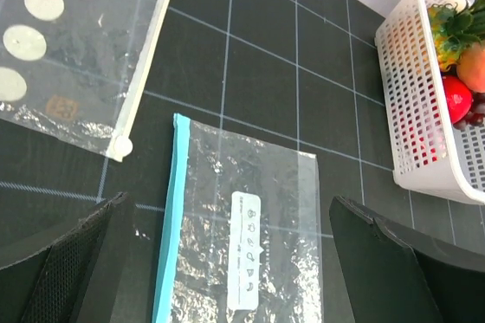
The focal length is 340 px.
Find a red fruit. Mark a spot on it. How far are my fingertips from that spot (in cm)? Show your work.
Where the fingertips would meet: at (232, 205), depth ≈ 14.9 cm
Red fruit: at (457, 93), depth ≈ 50.5 cm
Ahead = object depth - fingertip depth = 50.5 - 14.9 = 35.6 cm
Right of the fingertips ≈ 33.0 cm
Down from the fingertips ≈ -12.4 cm
Total distance = √(ahead² + right² + down²) = √(35.6² + 33.0² + (-12.4)²) = 50.1 cm
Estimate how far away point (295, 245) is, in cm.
35.8
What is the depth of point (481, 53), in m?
0.475
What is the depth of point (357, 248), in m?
0.118
